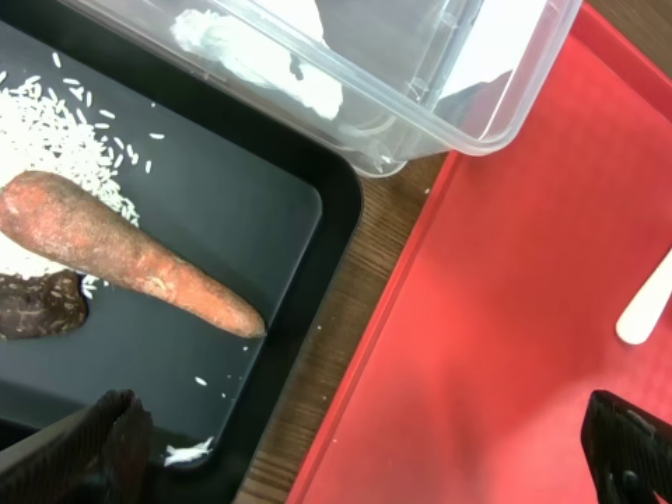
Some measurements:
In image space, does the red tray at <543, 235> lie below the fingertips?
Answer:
no
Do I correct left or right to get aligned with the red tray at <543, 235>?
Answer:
right
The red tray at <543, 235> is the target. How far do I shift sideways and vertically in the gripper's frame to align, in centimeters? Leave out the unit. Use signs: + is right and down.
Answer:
12.2, 5.3
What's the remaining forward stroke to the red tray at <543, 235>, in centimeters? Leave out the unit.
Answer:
21.2
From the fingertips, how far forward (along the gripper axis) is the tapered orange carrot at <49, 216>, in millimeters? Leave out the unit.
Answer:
95
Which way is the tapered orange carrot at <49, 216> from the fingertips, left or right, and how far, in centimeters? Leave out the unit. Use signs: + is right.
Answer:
-12.5
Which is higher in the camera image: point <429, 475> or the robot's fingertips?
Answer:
the robot's fingertips
